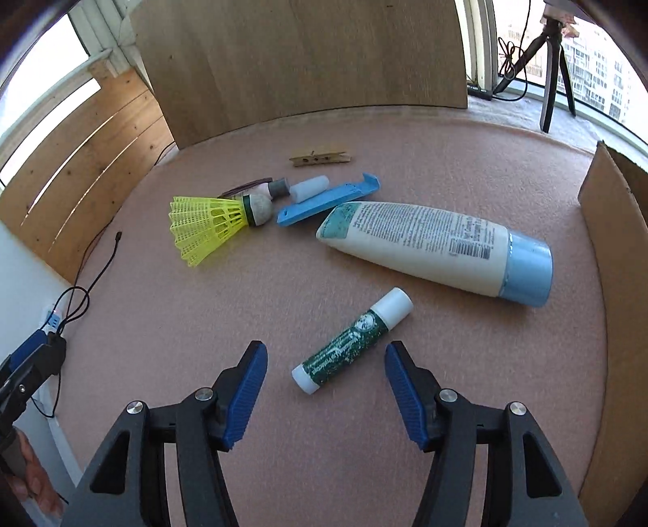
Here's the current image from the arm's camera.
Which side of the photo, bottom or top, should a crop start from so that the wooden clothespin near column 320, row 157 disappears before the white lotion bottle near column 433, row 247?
Top.
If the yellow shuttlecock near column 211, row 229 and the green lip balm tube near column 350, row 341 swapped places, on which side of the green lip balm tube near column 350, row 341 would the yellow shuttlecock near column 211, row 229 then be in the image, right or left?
Right.
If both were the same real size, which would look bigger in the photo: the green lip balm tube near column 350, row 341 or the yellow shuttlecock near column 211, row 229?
The green lip balm tube.
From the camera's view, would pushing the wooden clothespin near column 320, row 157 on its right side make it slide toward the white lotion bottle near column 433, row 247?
No.
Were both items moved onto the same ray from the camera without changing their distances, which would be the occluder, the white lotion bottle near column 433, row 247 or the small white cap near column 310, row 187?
The white lotion bottle.
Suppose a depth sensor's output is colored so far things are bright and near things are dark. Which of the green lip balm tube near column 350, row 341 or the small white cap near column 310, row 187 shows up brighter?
The small white cap.
